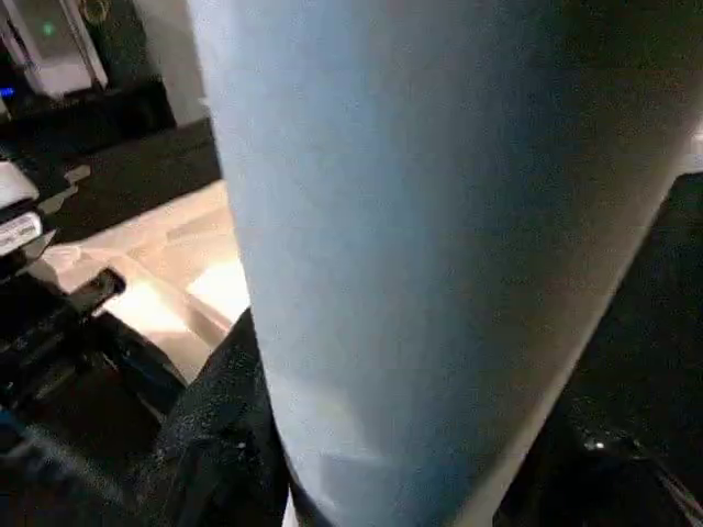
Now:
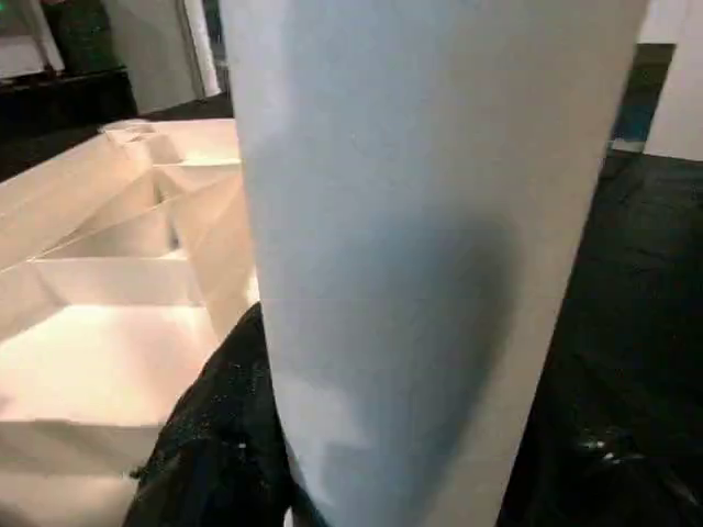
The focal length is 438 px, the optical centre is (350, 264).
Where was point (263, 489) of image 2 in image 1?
on the gripper
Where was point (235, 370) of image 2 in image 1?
on the gripper
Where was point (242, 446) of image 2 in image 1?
on the gripper
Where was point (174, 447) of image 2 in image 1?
on the gripper
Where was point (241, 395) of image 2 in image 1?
on the gripper
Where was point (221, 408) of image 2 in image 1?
on the gripper
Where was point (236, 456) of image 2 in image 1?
on the gripper
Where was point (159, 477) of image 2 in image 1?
on the gripper
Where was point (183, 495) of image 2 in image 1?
on the gripper
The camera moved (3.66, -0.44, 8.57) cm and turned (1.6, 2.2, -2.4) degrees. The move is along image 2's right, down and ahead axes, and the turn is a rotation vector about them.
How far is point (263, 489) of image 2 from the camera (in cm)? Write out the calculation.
In image 1: it moves with the camera, so can't triangulate
Depth ≈ 7.2 cm
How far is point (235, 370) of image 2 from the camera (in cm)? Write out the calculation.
In image 1: it moves with the camera, so can't triangulate
Depth ≈ 8.2 cm
